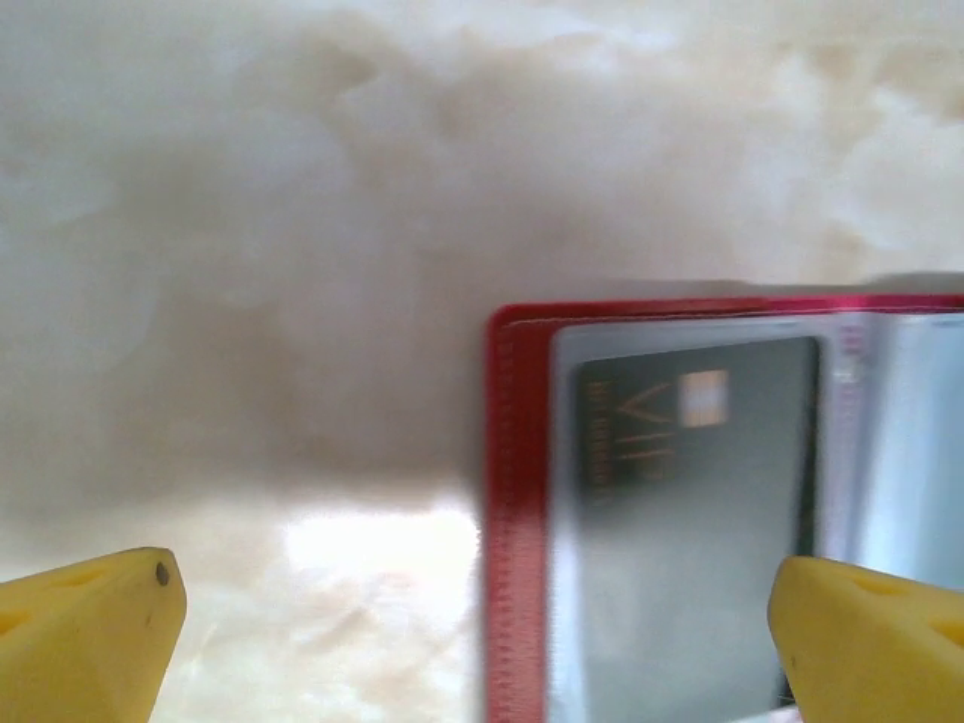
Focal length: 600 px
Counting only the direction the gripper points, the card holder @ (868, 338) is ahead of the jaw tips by 50 mm.
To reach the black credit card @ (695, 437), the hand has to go right.
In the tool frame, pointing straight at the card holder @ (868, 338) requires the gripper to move up.
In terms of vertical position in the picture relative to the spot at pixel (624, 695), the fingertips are further up.
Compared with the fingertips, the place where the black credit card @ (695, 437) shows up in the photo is higher.
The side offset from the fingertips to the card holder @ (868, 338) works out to 86 mm right.
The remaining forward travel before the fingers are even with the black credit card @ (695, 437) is 34 mm.
